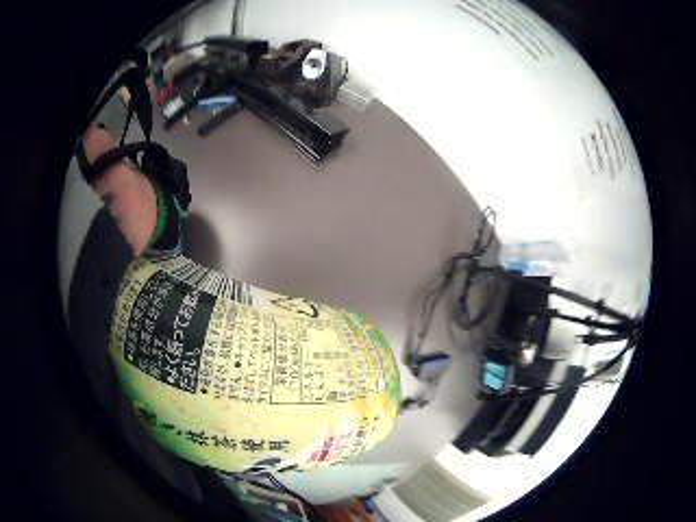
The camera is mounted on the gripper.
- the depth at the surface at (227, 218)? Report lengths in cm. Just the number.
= 18.6
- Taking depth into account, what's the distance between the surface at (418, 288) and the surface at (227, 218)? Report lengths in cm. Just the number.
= 32.1
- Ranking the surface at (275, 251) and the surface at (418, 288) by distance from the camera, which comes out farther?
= surface at (418, 288)
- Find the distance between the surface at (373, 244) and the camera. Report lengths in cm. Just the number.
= 25.6
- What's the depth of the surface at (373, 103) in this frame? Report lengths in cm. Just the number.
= 28.8
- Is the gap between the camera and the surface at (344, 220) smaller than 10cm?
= No
